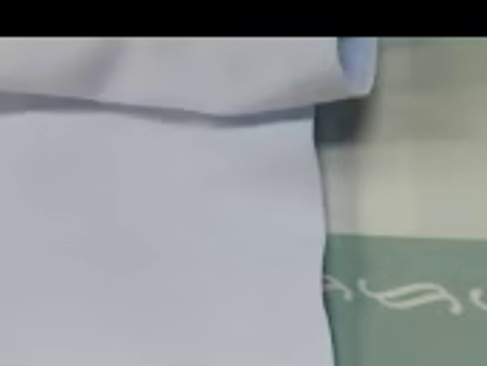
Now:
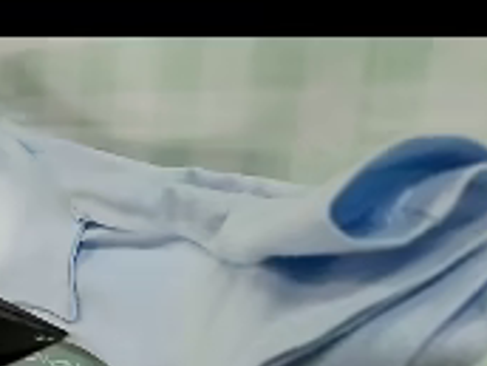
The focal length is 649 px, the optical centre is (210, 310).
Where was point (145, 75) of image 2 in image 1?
out of view
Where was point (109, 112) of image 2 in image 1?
out of view
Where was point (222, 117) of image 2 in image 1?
out of view
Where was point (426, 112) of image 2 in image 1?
out of view
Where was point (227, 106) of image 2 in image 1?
out of view
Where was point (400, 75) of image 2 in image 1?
out of view
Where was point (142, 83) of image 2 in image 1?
out of view
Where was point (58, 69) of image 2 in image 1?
out of view
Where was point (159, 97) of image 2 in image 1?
out of view
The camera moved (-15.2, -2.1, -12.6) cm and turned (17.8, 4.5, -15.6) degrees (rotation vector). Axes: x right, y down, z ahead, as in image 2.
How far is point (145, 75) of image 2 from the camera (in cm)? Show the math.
Same point in image 1: out of view, so can't triangulate
Depth by eye ≈ 46.2 cm
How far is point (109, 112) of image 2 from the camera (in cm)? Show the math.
Same point in image 1: out of view, so can't triangulate
Depth by eye ≈ 48.2 cm
